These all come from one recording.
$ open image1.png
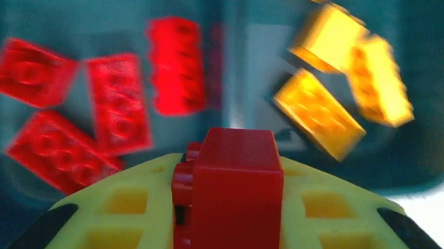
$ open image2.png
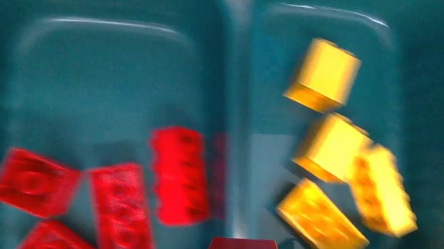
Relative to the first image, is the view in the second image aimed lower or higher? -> higher
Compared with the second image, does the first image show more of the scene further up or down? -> down
